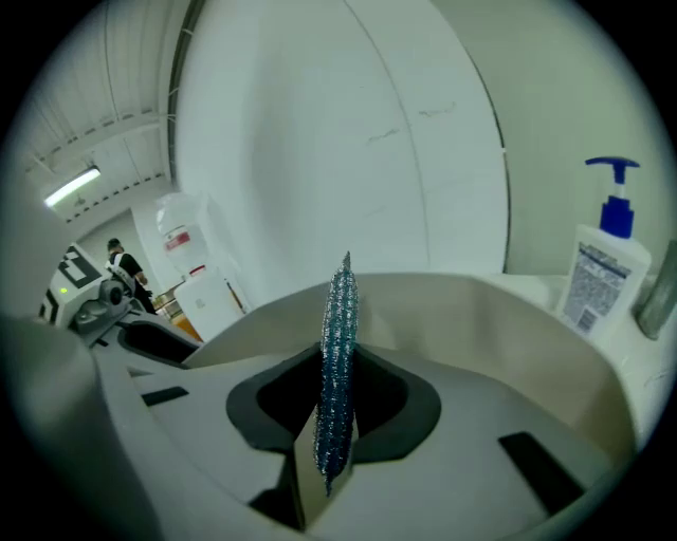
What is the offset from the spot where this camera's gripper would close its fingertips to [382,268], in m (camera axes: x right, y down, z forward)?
(0.077, -0.051, 0.144)

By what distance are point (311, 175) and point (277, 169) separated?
10.8 centimetres

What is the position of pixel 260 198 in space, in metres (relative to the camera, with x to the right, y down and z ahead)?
(-0.211, -0.190, 0.390)

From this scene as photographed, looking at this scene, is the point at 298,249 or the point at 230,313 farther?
the point at 230,313

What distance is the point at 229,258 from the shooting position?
0.92 m

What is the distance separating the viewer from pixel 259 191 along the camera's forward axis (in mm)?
380

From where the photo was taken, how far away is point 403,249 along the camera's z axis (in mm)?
215

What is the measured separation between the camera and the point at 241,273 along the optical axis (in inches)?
33.64

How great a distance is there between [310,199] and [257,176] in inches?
8.12

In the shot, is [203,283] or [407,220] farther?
[203,283]

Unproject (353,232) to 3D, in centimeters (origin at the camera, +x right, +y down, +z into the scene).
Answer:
(2.5, -5.7, 25.5)

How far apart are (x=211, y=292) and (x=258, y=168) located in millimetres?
817

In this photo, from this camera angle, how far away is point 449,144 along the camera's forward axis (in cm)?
12.3

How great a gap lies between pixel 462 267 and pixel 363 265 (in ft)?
0.50

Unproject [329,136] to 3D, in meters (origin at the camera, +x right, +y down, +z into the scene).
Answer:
(-0.013, -0.197, 0.201)

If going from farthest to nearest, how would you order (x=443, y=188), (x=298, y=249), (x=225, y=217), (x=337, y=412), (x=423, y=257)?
(x=225, y=217), (x=298, y=249), (x=423, y=257), (x=443, y=188), (x=337, y=412)

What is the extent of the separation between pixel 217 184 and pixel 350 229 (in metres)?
0.72

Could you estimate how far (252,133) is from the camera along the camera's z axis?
29.9cm

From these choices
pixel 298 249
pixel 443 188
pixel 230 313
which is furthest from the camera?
pixel 230 313

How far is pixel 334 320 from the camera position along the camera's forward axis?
9.6cm

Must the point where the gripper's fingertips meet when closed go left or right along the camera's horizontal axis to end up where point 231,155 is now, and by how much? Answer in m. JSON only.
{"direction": "left", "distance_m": 0.345}

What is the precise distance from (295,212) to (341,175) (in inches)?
5.58

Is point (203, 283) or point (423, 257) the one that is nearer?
point (423, 257)

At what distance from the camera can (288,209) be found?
1.106 ft

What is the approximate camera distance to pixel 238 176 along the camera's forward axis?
0.42m

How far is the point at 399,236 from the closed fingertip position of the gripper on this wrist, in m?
0.17

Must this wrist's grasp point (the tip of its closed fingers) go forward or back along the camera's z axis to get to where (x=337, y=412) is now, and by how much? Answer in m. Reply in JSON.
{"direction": "back", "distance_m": 0.028}
